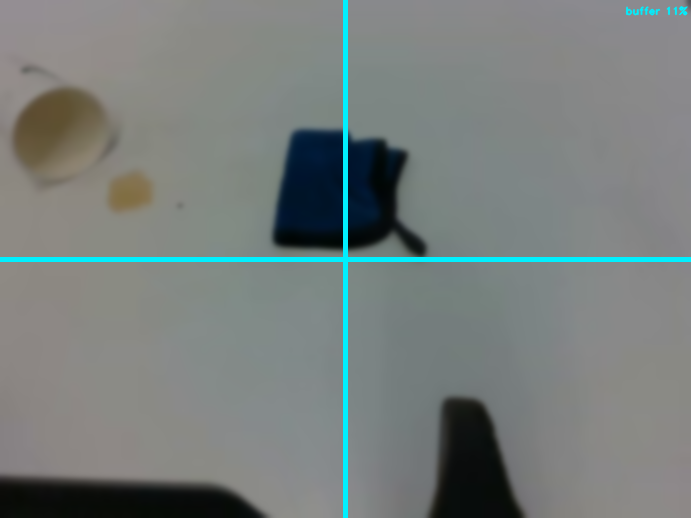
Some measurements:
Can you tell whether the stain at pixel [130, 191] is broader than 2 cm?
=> Yes
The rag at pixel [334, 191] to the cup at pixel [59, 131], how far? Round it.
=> Around 26 cm
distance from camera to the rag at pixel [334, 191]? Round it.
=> Around 58 cm
